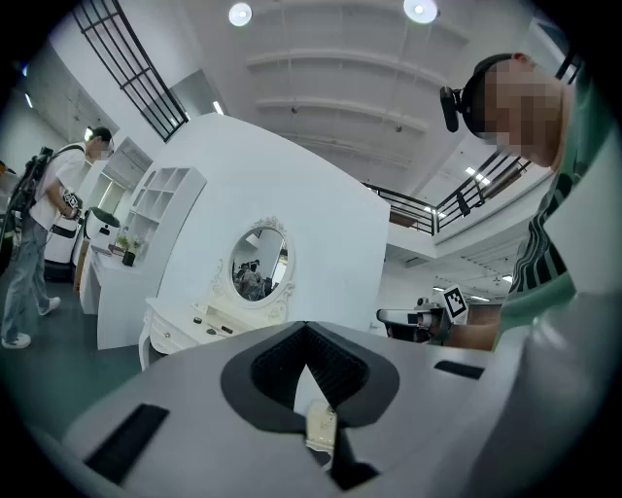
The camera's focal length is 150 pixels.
farther object (the spot at pixel (254, 122) | the spot at pixel (255, 221)): spot at pixel (254, 122)
farther object (the spot at pixel (367, 307) | the spot at pixel (324, 225)): spot at pixel (324, 225)
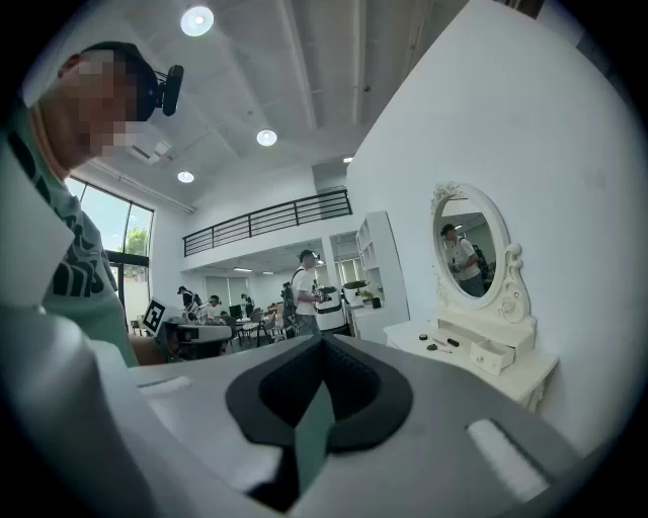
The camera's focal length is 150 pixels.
farther object (the spot at pixel (327, 257) | the spot at pixel (211, 190)): spot at pixel (211, 190)
